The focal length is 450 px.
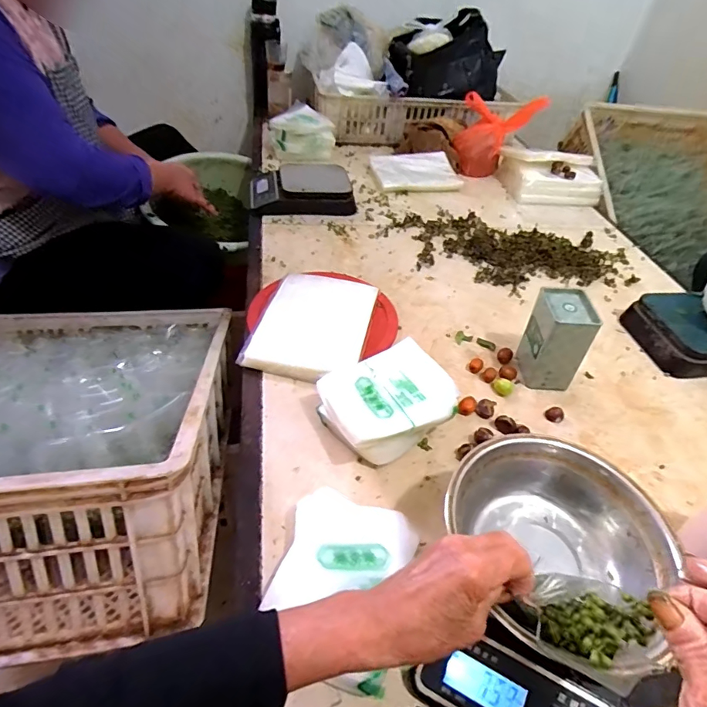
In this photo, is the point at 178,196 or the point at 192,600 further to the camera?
the point at 178,196

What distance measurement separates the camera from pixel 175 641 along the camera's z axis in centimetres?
27.6

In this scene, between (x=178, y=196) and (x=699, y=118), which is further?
(x=699, y=118)

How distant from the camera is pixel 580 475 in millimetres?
430

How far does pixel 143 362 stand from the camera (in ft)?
2.270

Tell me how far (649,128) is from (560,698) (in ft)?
5.494

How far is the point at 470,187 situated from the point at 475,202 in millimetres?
67

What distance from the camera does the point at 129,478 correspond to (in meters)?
0.328

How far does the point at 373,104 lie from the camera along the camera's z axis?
1220 millimetres

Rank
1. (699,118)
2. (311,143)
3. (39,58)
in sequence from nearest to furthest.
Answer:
(39,58), (311,143), (699,118)

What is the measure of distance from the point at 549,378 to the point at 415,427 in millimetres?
243

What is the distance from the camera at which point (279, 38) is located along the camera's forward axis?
1.369 m

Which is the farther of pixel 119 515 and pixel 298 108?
pixel 298 108

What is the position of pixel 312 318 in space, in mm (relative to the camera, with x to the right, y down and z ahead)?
(-59, -51, 659)

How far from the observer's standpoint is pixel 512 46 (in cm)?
168.2

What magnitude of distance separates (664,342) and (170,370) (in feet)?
2.384

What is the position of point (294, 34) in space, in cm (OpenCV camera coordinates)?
(-18.2, -98.4, 140.0)

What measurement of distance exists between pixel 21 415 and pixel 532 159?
1.139 meters

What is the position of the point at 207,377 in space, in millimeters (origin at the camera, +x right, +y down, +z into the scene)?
(-169, 27, 525)

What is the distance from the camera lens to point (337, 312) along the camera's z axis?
2.214ft

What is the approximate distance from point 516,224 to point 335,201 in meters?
0.405

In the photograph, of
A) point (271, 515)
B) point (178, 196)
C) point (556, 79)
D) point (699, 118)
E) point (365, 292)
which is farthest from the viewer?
point (556, 79)

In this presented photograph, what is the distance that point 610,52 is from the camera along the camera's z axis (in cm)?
164.5
